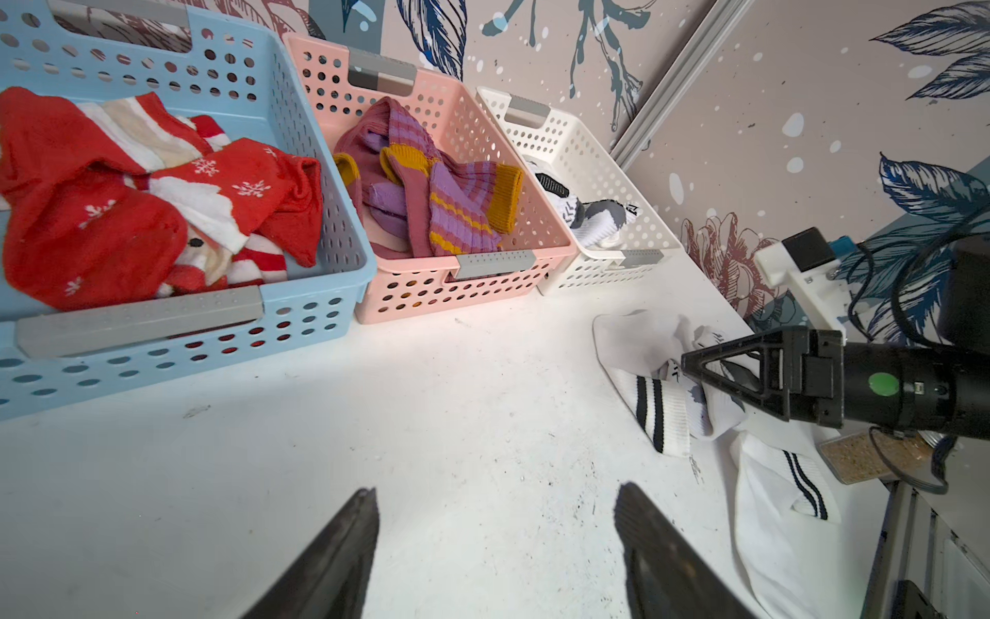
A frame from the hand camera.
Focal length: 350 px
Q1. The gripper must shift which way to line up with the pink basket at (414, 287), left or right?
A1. Going by the photo, left.

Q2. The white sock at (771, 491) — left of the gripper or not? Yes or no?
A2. No.

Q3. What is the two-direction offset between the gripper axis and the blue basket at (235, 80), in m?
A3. Go 0.251m to the left and 0.116m up.

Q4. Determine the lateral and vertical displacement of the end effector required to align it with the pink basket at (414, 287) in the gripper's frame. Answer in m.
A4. It's 0.061m to the left and 0.024m down.

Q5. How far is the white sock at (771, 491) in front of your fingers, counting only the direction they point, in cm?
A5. 18.4cm along the approach axis.

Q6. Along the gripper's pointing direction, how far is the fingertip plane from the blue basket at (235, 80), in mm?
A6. The blue basket at (235, 80): 331mm.

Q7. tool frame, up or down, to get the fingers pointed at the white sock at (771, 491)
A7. It's down in the gripper's frame.

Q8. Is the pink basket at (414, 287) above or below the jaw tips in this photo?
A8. In the photo, the pink basket at (414, 287) is above the jaw tips.

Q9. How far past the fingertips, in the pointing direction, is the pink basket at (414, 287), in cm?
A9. 18.5cm or so.

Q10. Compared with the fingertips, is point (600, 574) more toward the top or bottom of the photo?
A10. Point (600, 574) is closer to the bottom edge than the fingertips.

